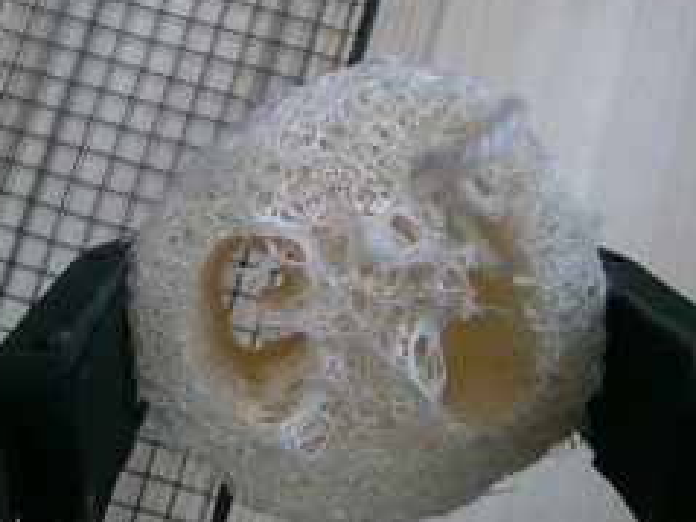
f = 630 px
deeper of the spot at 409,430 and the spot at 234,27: The spot at 234,27.
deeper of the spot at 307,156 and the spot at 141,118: The spot at 141,118.
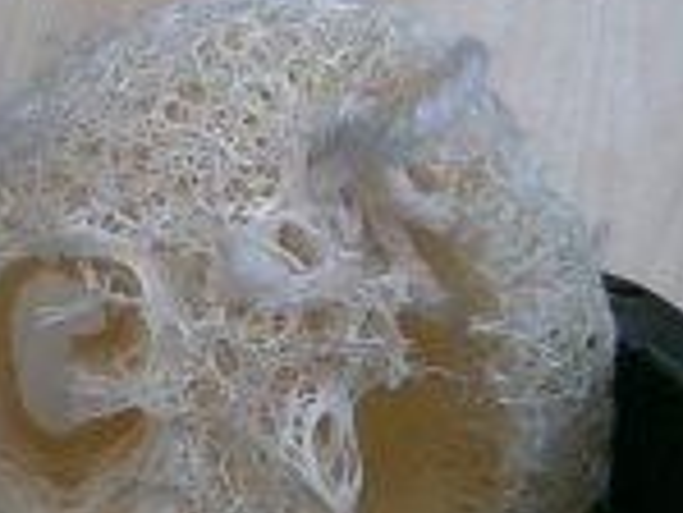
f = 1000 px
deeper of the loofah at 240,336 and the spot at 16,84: The spot at 16,84.
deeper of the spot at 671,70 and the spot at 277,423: The spot at 671,70.
